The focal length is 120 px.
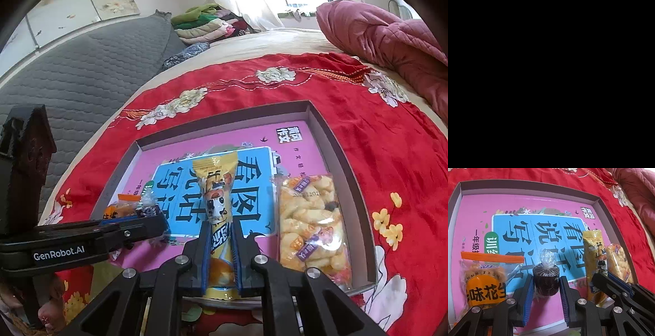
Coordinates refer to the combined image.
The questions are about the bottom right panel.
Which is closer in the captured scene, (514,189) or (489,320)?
(489,320)

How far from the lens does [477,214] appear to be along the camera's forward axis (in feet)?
0.463

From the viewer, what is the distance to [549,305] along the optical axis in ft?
0.443

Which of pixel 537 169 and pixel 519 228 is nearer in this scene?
pixel 519 228

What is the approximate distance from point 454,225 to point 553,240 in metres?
0.150

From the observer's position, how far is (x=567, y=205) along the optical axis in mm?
227

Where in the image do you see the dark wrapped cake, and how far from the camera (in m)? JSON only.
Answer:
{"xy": [546, 279], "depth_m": 0.108}

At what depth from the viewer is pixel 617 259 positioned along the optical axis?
17.8cm

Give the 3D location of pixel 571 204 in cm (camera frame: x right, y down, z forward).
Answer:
(4.4, -10.1, 23.4)

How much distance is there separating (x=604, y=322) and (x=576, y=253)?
0.129 m

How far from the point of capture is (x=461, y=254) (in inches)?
3.93

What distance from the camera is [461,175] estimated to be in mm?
148

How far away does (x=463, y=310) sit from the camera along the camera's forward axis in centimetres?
8.9

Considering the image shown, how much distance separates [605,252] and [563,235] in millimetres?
73

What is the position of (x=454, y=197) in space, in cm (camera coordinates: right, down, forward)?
(-13.9, -7.7, 11.3)

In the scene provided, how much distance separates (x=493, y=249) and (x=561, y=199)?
0.169 meters

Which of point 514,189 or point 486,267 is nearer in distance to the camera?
point 486,267

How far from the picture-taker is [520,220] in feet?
0.550
